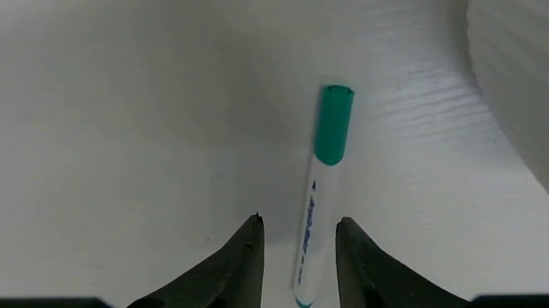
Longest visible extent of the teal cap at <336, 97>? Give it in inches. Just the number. 1.3
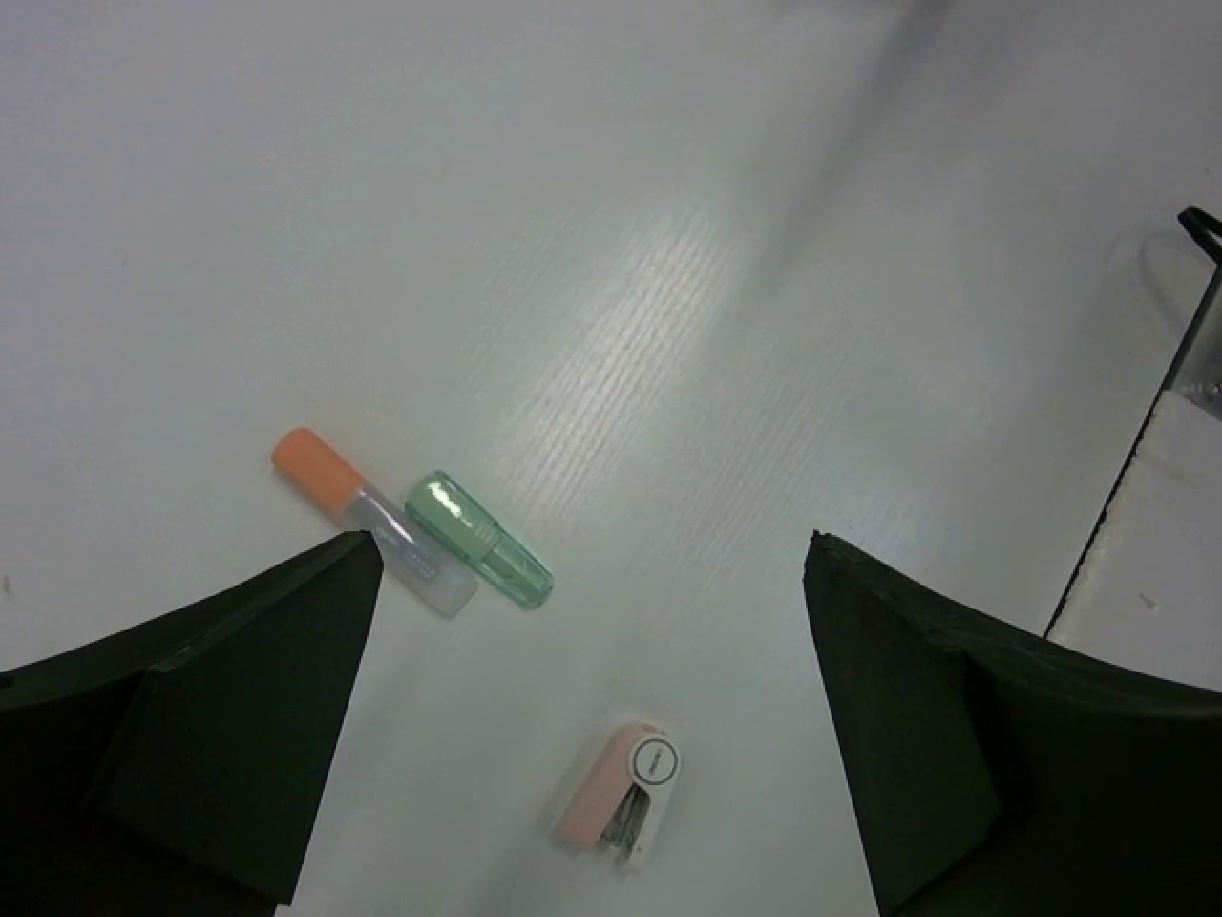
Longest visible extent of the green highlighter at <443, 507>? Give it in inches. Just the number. 3.4
